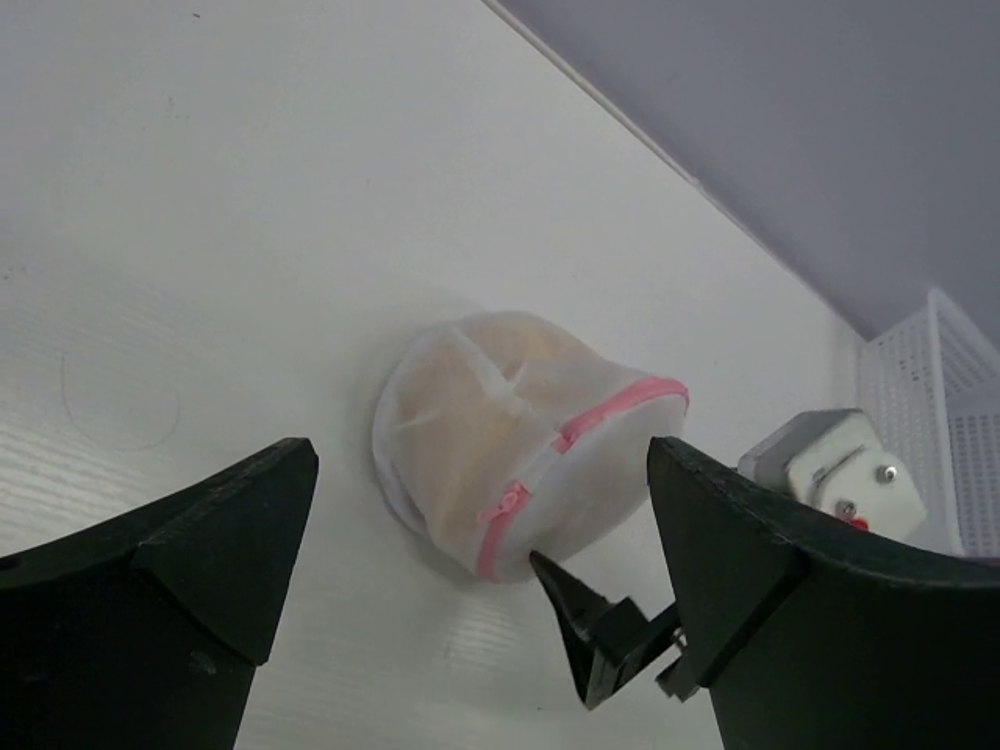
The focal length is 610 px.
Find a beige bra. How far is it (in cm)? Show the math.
Location: (461, 407)
Edges: (383, 391), (638, 506)
Size in pixels = sqrt((638 - 383)^2 + (506 - 391)^2) = 280 px
Real size: about 16.6 cm
Distance = focal length * real size / size in pixels = 610 * 16.6 / 280 = 36.2 cm
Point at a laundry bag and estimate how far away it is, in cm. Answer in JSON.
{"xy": [516, 447], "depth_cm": 30.8}
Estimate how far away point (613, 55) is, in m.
0.575
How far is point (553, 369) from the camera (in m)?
0.337
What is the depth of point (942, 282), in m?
0.705
